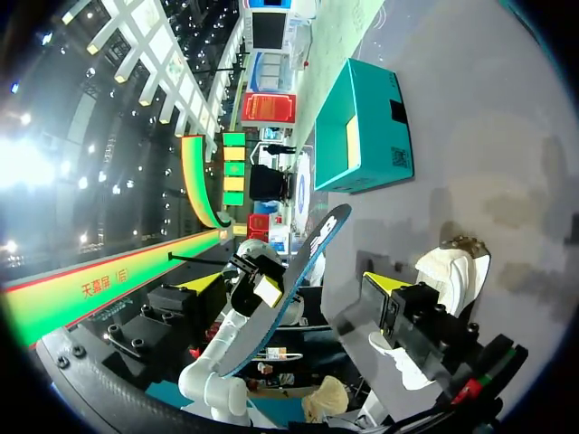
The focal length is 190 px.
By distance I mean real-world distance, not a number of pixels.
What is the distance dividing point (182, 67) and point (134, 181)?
447.3cm

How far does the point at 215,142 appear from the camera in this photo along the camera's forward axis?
740.0 cm

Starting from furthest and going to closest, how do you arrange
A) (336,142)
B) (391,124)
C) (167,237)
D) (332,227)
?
1. (167,237)
2. (336,142)
3. (391,124)
4. (332,227)

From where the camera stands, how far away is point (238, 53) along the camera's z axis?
21.440 ft

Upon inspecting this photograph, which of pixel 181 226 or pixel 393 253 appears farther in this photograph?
pixel 181 226

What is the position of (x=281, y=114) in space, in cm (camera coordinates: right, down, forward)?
(-46.7, -367.8, 690.8)

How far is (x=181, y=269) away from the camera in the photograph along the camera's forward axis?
21.615 ft

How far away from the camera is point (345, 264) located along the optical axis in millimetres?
720

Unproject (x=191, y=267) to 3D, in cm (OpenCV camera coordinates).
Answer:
(-417.8, 241.8, 679.0)

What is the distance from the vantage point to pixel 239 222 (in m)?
7.935

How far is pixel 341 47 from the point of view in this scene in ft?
7.879

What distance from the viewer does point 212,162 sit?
7286 mm

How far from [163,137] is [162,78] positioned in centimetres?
220.1

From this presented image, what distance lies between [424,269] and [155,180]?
718.8cm

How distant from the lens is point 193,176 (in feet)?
22.009

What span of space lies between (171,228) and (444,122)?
7.991 meters

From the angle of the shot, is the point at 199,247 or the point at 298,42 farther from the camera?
the point at 199,247

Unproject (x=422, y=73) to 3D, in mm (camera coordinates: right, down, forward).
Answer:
(284, -295, 270)

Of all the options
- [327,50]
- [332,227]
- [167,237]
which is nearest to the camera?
[332,227]

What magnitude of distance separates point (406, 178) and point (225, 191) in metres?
7.677

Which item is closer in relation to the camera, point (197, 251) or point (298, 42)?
point (298, 42)

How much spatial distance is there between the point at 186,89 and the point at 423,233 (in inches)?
324.85

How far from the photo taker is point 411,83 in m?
0.318
